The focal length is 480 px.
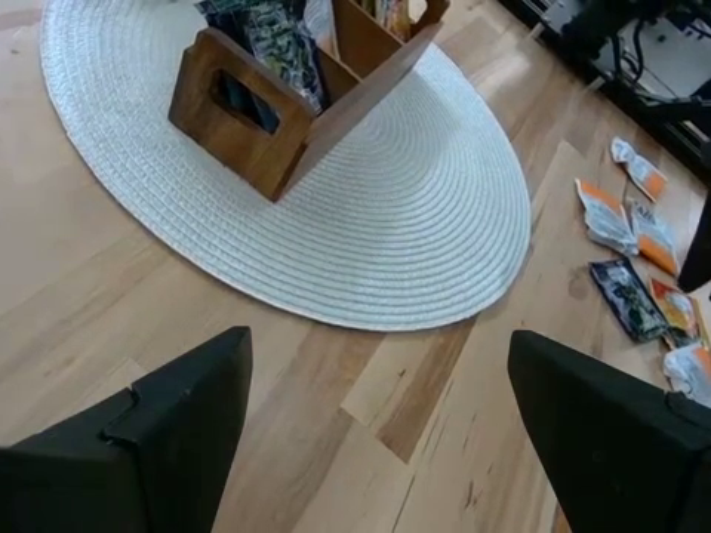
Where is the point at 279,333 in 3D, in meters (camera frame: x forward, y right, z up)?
(0.241, -0.039, -0.034)

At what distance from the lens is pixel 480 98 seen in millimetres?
478

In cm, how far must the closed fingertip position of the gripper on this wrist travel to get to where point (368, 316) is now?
16.3

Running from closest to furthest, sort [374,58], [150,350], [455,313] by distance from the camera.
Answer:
[150,350] → [455,313] → [374,58]

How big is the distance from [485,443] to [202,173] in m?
0.22

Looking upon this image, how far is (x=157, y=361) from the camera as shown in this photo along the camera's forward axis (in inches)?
8.14

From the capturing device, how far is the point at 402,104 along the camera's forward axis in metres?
0.41

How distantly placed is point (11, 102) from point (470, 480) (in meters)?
0.30

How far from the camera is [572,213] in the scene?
0.45 metres

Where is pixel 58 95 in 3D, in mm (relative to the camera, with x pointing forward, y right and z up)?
(251, -158, 91)

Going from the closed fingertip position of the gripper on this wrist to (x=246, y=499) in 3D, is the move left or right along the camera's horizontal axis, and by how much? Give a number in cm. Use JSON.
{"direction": "left", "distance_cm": 5.3}

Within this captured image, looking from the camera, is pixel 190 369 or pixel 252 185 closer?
pixel 190 369

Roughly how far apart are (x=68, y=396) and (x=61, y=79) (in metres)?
0.18

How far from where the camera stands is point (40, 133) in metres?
0.24

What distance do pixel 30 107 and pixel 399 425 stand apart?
0.820 ft

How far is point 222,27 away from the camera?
240mm

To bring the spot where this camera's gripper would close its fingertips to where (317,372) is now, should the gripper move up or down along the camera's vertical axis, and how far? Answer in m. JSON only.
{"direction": "down", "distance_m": 0.033}

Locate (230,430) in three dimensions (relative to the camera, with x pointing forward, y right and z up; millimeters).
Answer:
(91, -24, -31)

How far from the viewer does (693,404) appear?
7.2 cm

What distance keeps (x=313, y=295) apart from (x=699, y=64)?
0.68 m

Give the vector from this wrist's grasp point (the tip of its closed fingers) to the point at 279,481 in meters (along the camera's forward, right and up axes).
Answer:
(0.095, -0.041, -0.073)

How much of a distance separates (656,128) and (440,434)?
631 millimetres

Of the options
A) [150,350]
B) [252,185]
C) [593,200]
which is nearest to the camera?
[150,350]

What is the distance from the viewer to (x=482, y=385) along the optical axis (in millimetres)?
286

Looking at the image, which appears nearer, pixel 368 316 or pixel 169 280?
pixel 169 280

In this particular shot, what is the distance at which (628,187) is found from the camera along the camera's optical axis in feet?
1.78

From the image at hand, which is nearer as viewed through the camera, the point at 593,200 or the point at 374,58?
the point at 374,58
